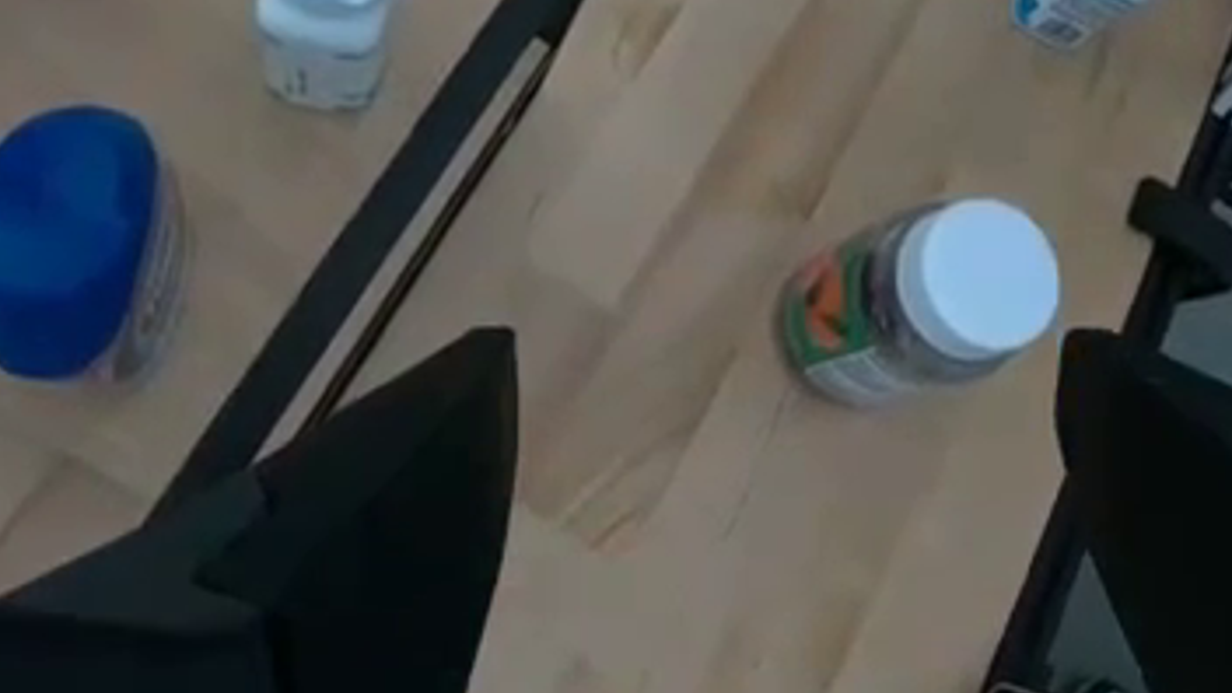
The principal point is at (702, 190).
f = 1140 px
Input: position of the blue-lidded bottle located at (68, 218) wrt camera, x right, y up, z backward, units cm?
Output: (-15.0, -0.7, -26.7)
